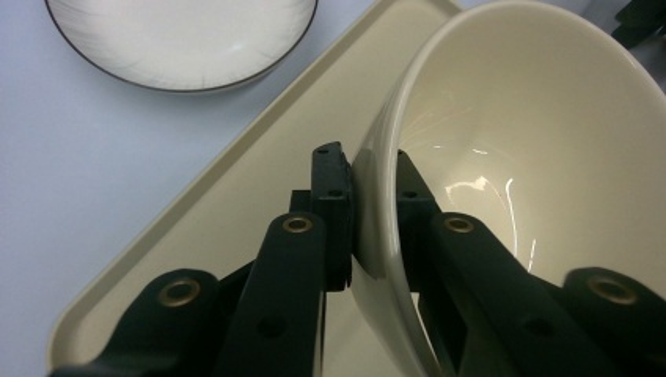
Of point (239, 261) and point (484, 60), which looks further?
point (239, 261)

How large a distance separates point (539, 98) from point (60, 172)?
0.270m

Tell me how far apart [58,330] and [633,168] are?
27.5cm

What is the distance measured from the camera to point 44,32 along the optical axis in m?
0.242

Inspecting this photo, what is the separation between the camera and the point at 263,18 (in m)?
0.259

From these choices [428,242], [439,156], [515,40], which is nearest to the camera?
[428,242]

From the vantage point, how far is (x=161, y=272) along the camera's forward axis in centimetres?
21.1

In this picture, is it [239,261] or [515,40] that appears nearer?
[515,40]

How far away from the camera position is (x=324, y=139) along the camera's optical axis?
0.817 feet

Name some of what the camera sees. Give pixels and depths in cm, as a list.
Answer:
- bowl [519, 172]: 13.5 cm

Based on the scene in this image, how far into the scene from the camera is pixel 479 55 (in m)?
0.105

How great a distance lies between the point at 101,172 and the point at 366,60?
207 mm

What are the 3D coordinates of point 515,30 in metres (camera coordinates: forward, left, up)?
(0.099, -0.053, 0.046)

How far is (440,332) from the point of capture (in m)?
0.062

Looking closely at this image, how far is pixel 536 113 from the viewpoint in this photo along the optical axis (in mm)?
121

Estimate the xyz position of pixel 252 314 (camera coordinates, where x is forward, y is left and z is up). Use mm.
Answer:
(47, 11, -18)

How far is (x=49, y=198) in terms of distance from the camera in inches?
8.47
